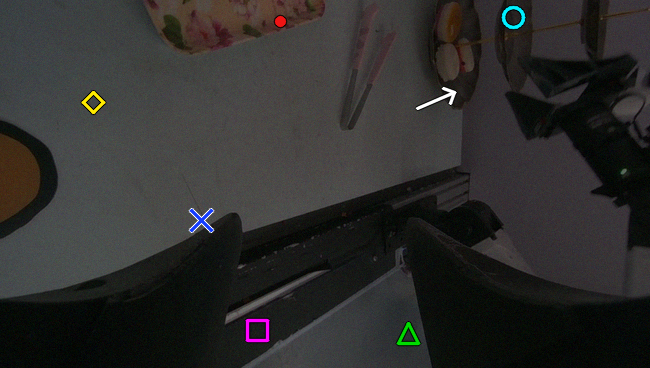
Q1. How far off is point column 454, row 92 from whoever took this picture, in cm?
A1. 67.1 centimeters

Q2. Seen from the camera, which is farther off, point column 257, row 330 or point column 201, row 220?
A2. point column 257, row 330

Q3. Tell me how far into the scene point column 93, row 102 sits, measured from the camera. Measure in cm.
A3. 24.8 centimeters

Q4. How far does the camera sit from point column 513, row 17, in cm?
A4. 56.5 centimeters

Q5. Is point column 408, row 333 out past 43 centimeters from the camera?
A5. yes

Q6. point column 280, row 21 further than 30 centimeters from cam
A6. yes

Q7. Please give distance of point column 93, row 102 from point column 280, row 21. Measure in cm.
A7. 20.8 centimeters

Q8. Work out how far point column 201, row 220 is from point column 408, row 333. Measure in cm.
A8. 54.3 centimeters

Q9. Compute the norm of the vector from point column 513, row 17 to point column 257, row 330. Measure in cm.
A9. 63.8 centimeters

